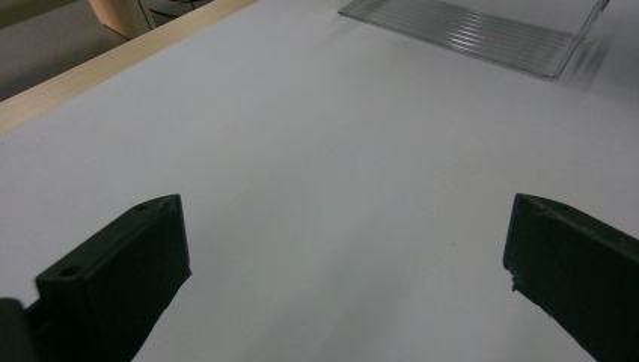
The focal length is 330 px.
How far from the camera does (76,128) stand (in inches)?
11.39

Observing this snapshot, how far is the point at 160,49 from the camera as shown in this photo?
0.405 metres

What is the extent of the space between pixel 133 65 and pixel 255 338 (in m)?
0.320

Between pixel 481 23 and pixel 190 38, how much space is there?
0.337 metres

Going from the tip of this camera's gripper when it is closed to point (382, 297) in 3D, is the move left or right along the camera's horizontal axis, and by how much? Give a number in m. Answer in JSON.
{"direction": "right", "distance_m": 0.026}

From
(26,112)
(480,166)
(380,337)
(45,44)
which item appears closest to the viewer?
(380,337)

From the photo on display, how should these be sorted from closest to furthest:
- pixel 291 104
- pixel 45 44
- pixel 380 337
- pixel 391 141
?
pixel 380 337, pixel 391 141, pixel 291 104, pixel 45 44

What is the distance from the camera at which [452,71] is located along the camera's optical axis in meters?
0.323

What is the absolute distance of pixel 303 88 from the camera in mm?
314

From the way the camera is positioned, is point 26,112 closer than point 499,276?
No

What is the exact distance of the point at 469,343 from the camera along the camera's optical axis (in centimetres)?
17.2

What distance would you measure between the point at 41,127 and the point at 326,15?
32.1 centimetres

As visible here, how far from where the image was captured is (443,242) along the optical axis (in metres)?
0.209

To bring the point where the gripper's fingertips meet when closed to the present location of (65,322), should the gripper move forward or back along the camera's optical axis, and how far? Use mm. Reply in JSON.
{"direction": "back", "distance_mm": 59}

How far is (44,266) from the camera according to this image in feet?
0.677

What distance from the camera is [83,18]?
189.8 centimetres

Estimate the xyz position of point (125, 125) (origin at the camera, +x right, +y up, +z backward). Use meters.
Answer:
(-0.172, 0.049, -0.289)

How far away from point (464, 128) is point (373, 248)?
0.453 feet

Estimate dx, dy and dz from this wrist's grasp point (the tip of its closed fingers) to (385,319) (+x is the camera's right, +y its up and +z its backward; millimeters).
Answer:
(27, -69, -67)

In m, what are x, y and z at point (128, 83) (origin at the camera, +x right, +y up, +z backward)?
(-0.193, 0.099, -0.329)

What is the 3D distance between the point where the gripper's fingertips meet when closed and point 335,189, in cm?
12.4

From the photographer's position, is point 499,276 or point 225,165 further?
point 225,165

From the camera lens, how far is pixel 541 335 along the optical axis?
0.567ft

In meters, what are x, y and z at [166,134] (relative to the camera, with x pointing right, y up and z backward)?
(-0.131, 0.040, -0.280)

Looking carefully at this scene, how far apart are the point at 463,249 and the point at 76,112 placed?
0.350 meters

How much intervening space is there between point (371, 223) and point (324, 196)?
39 millimetres

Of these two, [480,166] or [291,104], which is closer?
[480,166]
